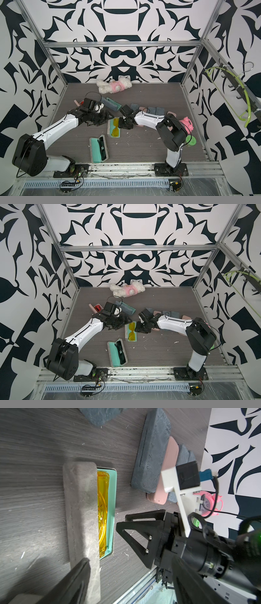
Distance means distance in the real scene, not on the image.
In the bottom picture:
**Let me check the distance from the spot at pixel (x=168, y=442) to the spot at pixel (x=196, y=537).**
0.222 metres

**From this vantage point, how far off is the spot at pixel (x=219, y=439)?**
0.557 metres

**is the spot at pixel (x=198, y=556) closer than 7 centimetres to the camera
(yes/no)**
no

